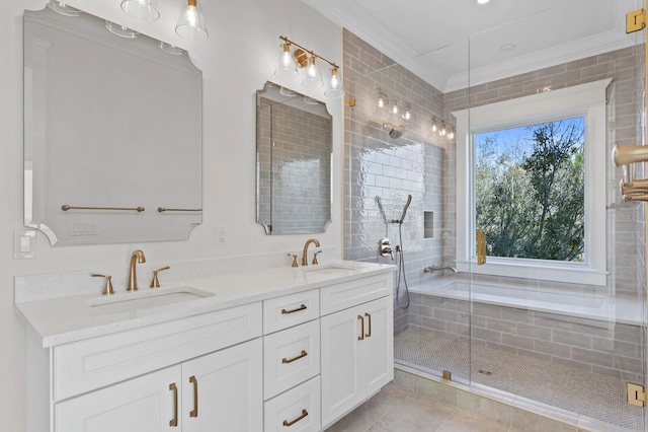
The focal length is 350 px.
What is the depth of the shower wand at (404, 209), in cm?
331.2
